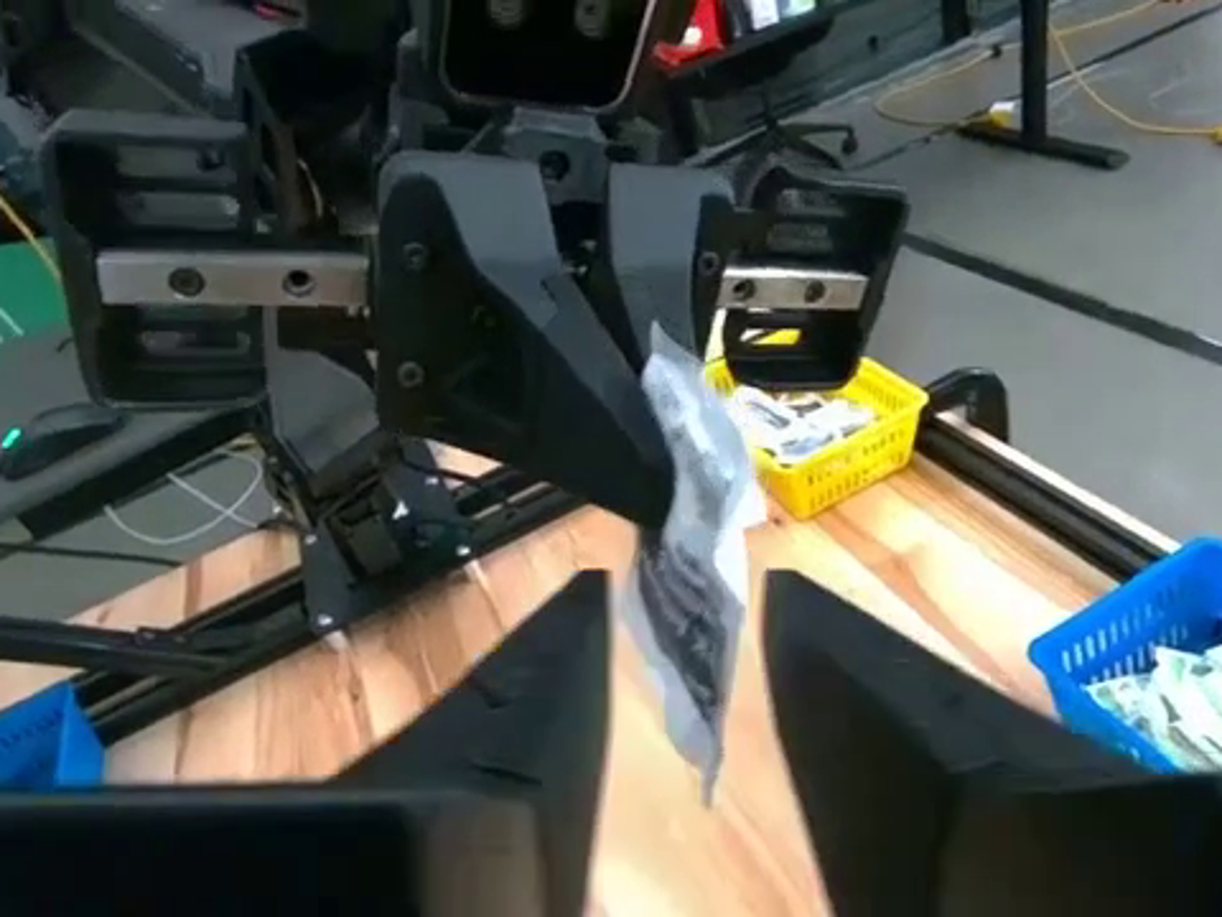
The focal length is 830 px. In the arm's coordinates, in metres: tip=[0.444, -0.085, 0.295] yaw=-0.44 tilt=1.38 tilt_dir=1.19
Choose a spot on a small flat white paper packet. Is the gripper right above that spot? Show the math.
Small flat white paper packet: at (686, 574)
Where the gripper would land: (704, 624)
Offset right in the image ≈ -0.002 m
Offset up in the image ≈ 0.008 m
Image right, in the arm's axes = (cos(yaw), sin(yaw)) = (cos(-0.44), sin(-0.44)) = (0.905, -0.426)
Image up, in the arm's axes = (-sin(yaw), cos(yaw)) = (0.426, 0.905)
Move = offset right × image right + offset up × image up = -0.002 × (0.905, -0.426) + 0.008 × (0.426, 0.905) = (0.002, 0.008) m
Goal = tip + move = (0.444, -0.085) + (0.002, 0.008) = (0.446, -0.077) m
Length of the move = √(0.002² + 0.008²) = 0.008 m
Lined up (within 0.02 m)? 0.008 < 0.02, so yes
